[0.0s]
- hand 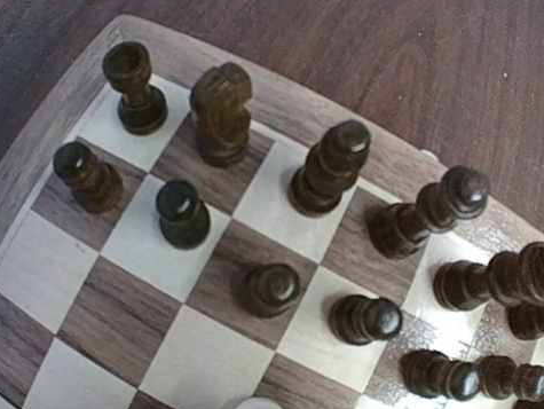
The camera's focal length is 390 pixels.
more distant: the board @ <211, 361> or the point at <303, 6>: the point at <303, 6>
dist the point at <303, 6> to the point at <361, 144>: 129 mm
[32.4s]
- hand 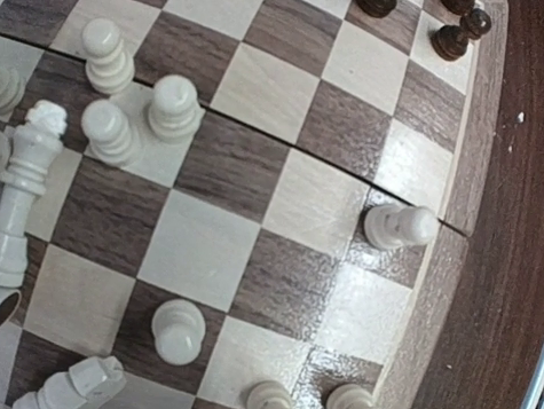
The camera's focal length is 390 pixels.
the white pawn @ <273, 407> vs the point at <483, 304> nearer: the white pawn @ <273, 407>
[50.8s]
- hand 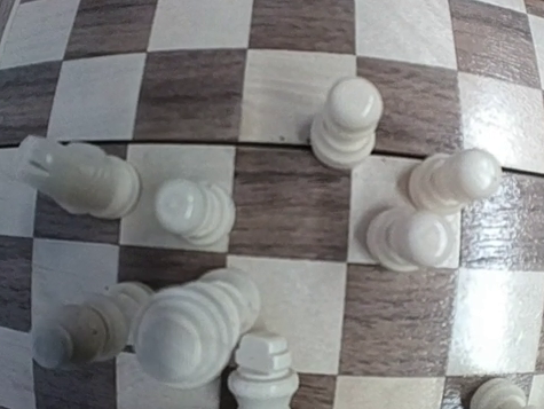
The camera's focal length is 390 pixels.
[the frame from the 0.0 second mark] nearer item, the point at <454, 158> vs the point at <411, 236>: the point at <411, 236>
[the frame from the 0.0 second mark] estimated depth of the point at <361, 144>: 84 mm
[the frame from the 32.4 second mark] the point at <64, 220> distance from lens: 108 mm
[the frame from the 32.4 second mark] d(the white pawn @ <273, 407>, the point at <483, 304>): 128 mm
